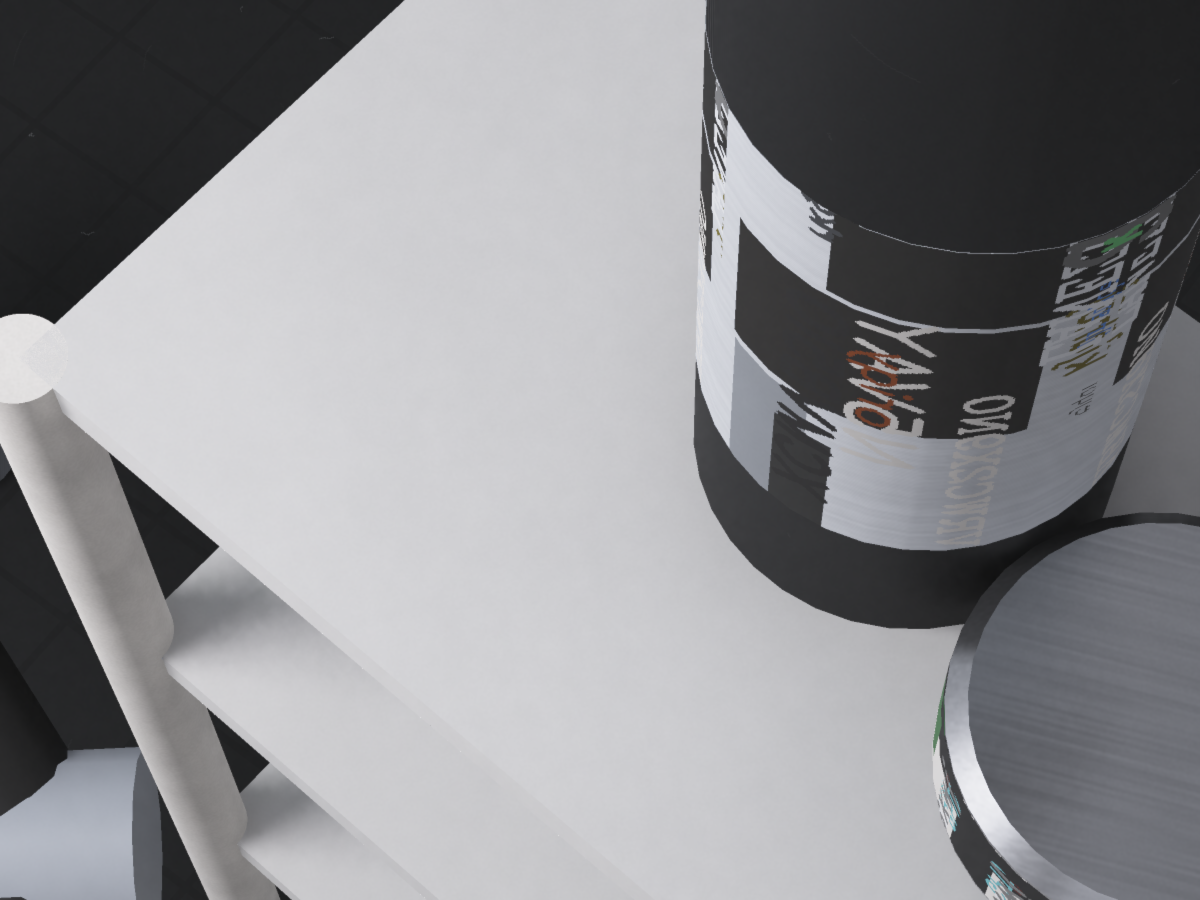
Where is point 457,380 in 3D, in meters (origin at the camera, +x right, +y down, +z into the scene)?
(-0.030, -0.015, 0.627)

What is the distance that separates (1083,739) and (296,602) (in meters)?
0.164

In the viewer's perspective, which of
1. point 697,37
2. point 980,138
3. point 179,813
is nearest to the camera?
point 980,138

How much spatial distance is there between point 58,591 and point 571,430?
2.333 ft

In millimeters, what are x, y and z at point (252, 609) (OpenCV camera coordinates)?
(-90, 41, 773)

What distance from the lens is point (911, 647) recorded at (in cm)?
60.0

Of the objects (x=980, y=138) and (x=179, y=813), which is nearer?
(x=980, y=138)

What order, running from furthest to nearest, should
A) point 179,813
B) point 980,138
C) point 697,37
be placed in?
point 179,813
point 697,37
point 980,138

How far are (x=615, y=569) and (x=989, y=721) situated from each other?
0.091 m

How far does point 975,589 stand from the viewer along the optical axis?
0.586m

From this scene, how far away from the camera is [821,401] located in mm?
523

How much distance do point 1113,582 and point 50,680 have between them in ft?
2.574

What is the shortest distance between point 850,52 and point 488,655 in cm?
21.0

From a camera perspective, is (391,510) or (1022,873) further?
(391,510)

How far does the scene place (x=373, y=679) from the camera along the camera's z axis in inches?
30.09

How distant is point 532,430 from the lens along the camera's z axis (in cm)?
62.2

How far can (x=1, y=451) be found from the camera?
1296 millimetres

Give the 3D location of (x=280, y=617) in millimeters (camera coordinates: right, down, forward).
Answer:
(-82, 43, 772)

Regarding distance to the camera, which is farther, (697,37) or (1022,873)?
(697,37)

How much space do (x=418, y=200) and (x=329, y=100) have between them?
0.033 metres

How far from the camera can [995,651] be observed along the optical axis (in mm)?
562

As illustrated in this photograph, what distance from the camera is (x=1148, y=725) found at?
1.822 feet

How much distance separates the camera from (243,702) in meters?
0.762
